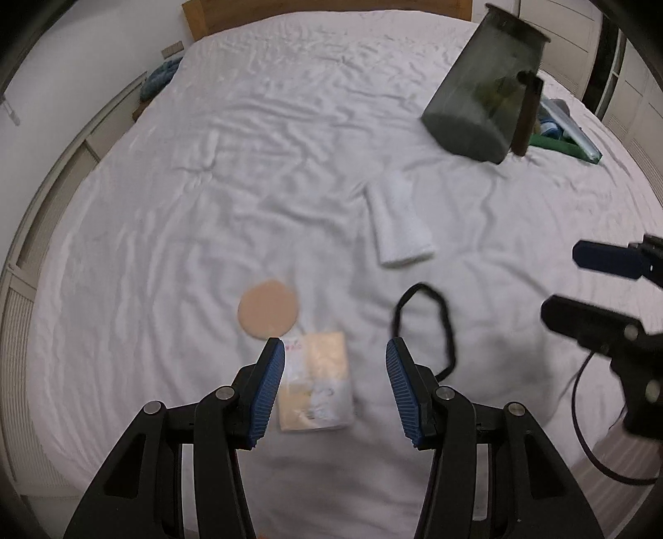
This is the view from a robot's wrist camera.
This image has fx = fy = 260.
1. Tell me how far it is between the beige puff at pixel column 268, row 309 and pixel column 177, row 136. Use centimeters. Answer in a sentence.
The direct distance between the beige puff at pixel column 268, row 309 and pixel column 177, row 136 works out to 41.2 centimeters.
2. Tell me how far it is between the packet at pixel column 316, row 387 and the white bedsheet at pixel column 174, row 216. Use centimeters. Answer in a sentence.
The direct distance between the packet at pixel column 316, row 387 and the white bedsheet at pixel column 174, row 216 works out to 26.0 centimeters.
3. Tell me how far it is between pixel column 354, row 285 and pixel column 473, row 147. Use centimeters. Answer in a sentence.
The direct distance between pixel column 354, row 285 and pixel column 473, row 147 works out to 24.7 centimeters.
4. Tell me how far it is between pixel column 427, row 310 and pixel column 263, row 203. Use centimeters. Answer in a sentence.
The direct distance between pixel column 427, row 310 and pixel column 263, row 203 works out to 19.4 centimeters.
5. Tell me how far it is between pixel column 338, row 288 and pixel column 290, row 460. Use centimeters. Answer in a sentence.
The direct distance between pixel column 338, row 288 and pixel column 290, row 460 works out to 14.5 centimeters.
